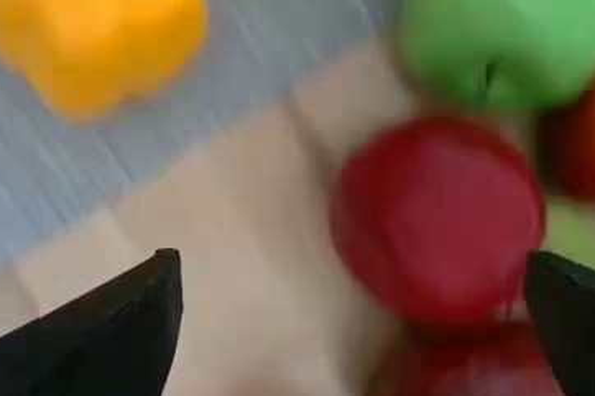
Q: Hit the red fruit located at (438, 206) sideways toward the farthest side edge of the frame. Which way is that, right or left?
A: left
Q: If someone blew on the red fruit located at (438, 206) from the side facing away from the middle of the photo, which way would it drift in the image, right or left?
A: left
